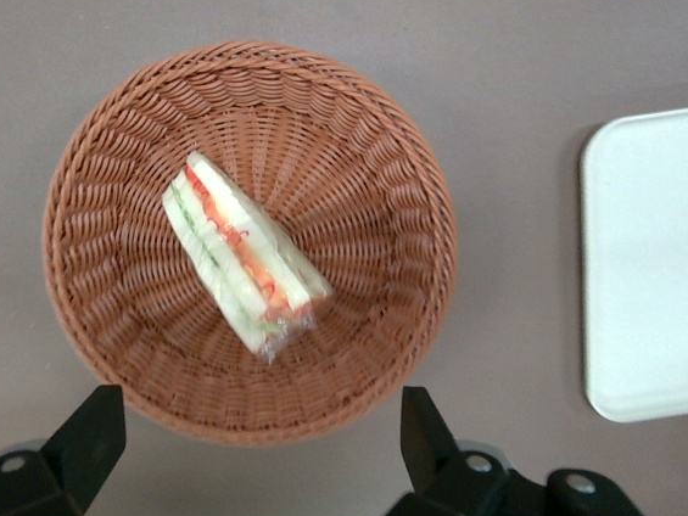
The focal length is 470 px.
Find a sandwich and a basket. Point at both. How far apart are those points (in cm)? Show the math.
Sandwich: at (239, 248), depth ≈ 29.1 cm
Basket: at (93, 274), depth ≈ 35.8 cm
Difference across the image ≈ 12.2 cm
Depth difference = 35.8 - 29.1 = 6.7 cm
Distance = sqrt(difference across the image^2 + depth difference^2) = sqrt(12.2^2 + 6.7^2) = 13.9 cm
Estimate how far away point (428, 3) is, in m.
0.355
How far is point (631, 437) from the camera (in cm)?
43.2
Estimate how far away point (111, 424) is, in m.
0.139
